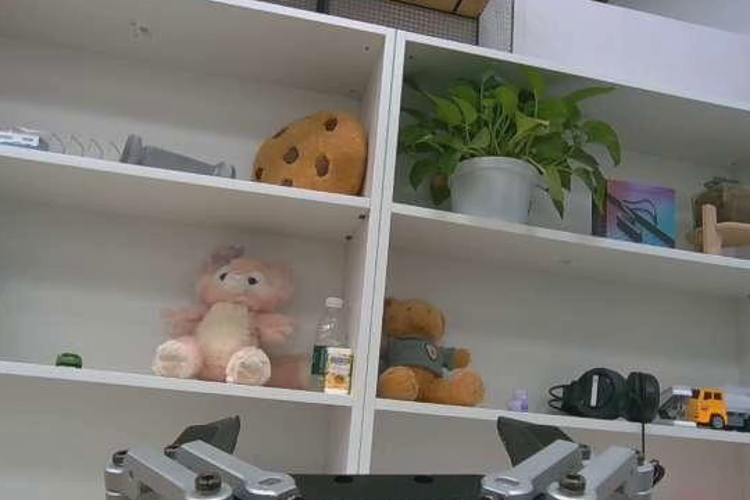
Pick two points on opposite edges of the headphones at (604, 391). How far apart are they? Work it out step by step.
Real size: about 9.4 cm
Opposite edges: (601, 418), (607, 368)
Size in the image = sqrt((607 - 601)^2 + (418 - 368)^2) = 50 px
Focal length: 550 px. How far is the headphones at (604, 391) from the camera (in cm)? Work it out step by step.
Depth = focal length * real size / size in the image = 550 * 9.4 / 50 = 103.4 cm
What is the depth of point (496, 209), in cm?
102.1
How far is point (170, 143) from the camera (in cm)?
114.7
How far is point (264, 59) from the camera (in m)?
1.12
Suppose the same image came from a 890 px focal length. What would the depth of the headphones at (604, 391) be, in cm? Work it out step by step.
Depth = focal length * real size / size in the image = 890 * 9.4 / 50 = 167.3 cm
